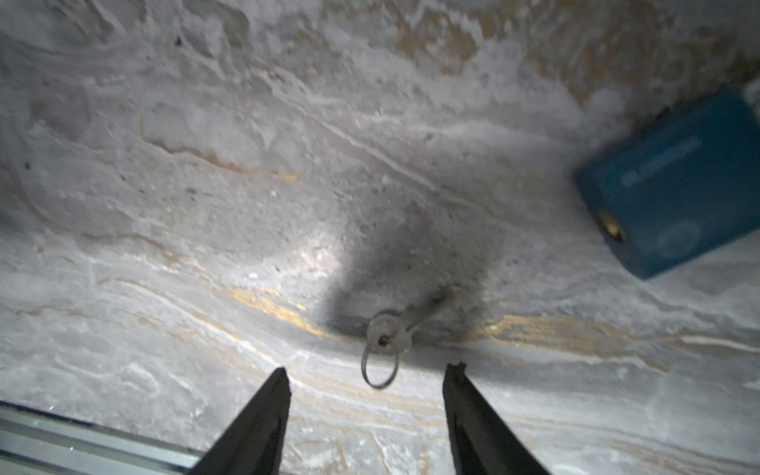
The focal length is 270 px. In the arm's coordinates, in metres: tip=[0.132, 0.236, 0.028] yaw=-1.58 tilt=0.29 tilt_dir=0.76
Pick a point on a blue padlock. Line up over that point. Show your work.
Blue padlock: pixel (673, 185)
Going straight down, the gripper lands at: (373, 343)
Offset right in the image ≈ 0.082 m
Offset up in the image ≈ 0.065 m
Image right, in the arm's axes = (cos(yaw), sin(yaw)) = (cos(-1.58), sin(-1.58)) = (-0.009, -1.000)
Image up, in the arm's axes = (-sin(yaw), cos(yaw)) = (1.000, -0.009)
Move = offset right × image right + offset up × image up = 0.082 × (-0.009, -1.000) + 0.065 × (1.000, -0.009) = (0.064, -0.083) m
Target = tip + move = (0.132, 0.236) + (0.064, -0.083) = (0.196, 0.153) m
Distance to move = √(0.064² + (-0.083)²) = 0.105 m
Lined up before the move (within 0.02 m)? 0.105 ≥ 0.02, so no
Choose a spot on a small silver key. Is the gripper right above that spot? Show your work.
Small silver key: pixel (404, 325)
Going straight down, the gripper lands at: (373, 343)
Offset right in the image ≈ 0.013 m
Offset up in the image ≈ 0.009 m
Image right, in the arm's axes = (cos(yaw), sin(yaw)) = (cos(-1.58), sin(-1.58)) = (-0.009, -1.000)
Image up, in the arm's axes = (-sin(yaw), cos(yaw)) = (1.000, -0.009)
Move = offset right × image right + offset up × image up = 0.013 × (-0.009, -1.000) + 0.009 × (1.000, -0.009) = (0.009, -0.013) m
Target = tip + move = (0.132, 0.236) + (0.009, -0.013) = (0.141, 0.223) m
Distance to move = √(0.009² + (-0.013)²) = 0.016 m
Lined up (within 0.02 m)? 0.016 < 0.02, so yes
